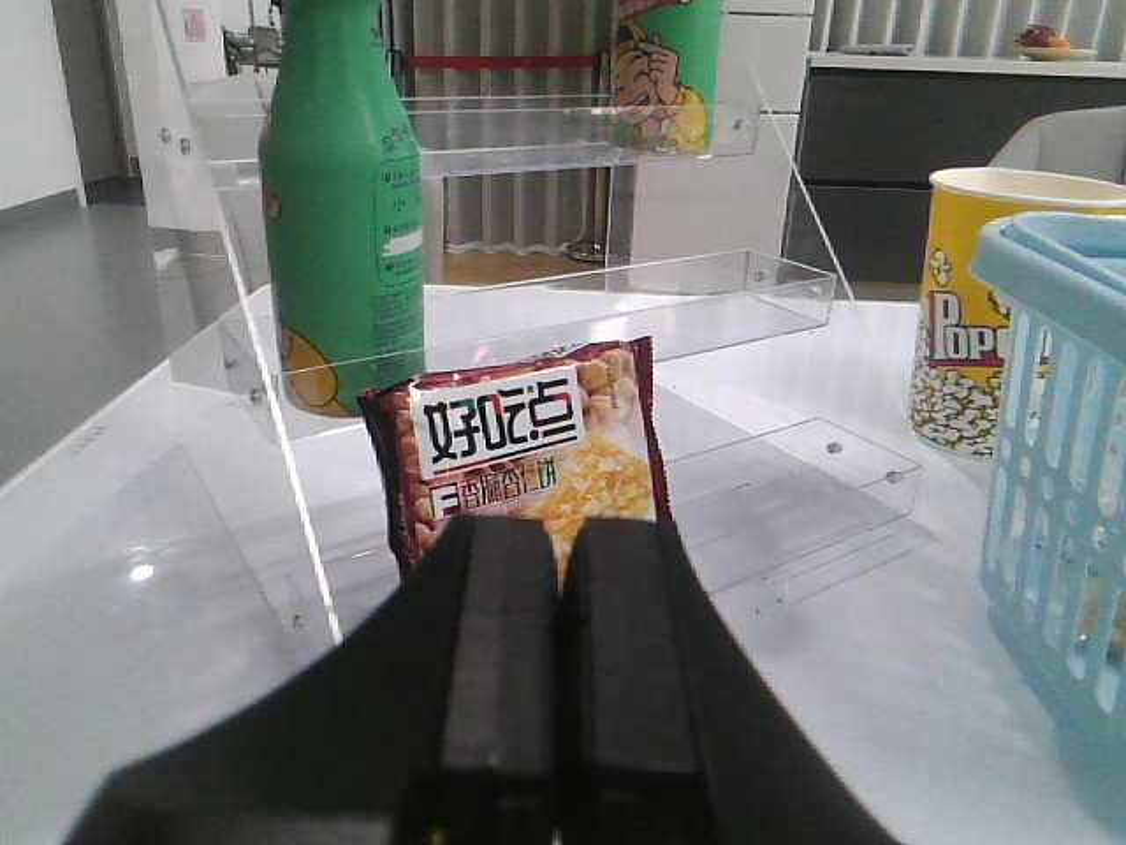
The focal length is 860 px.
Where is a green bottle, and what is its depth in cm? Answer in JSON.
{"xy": [338, 150], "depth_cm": 33.7}
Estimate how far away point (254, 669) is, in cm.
37.5
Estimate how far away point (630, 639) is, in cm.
8.6
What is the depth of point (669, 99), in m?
0.514
